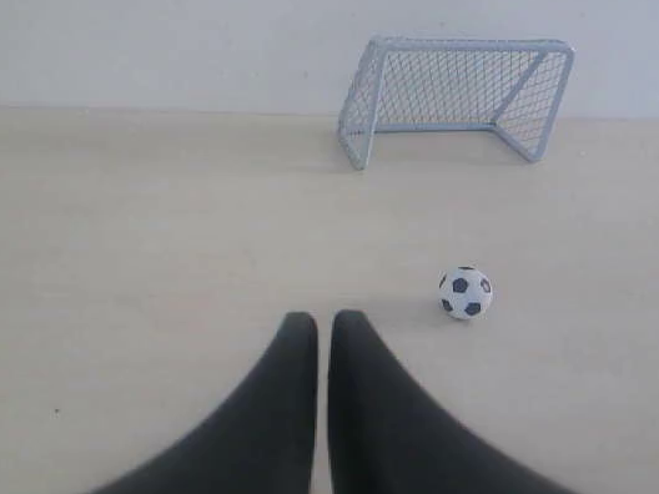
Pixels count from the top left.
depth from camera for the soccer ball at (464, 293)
Its depth is about 15.9in.

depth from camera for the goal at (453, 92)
Its depth is about 27.1in.

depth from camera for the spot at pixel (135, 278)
Its depth is about 16.7in.

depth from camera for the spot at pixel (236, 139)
Its depth is about 24.7in.

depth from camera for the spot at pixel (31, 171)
Its depth is about 20.9in.

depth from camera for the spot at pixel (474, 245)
Its depth is about 20.0in.

